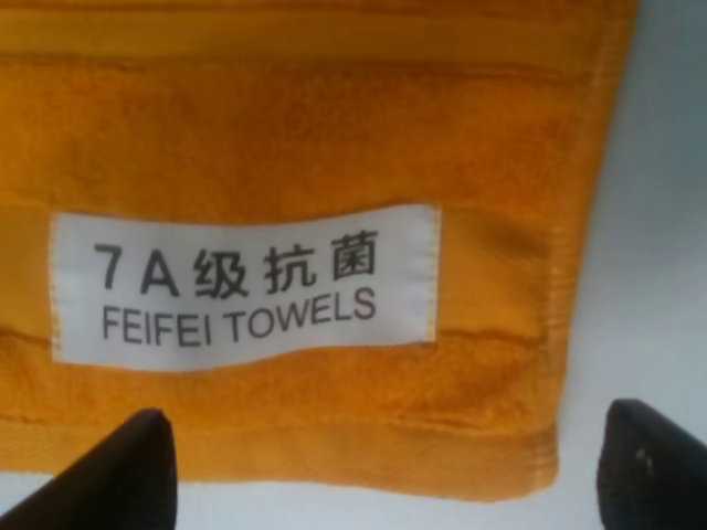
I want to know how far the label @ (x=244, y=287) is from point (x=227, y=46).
Approx. 0.046 m
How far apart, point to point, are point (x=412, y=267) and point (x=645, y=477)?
Approx. 0.060 m
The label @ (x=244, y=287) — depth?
Approx. 0.134 m
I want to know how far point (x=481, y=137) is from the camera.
Approx. 0.130 m
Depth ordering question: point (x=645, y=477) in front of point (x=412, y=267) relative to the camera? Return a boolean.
True
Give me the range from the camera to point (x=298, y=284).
Approx. 0.137 m
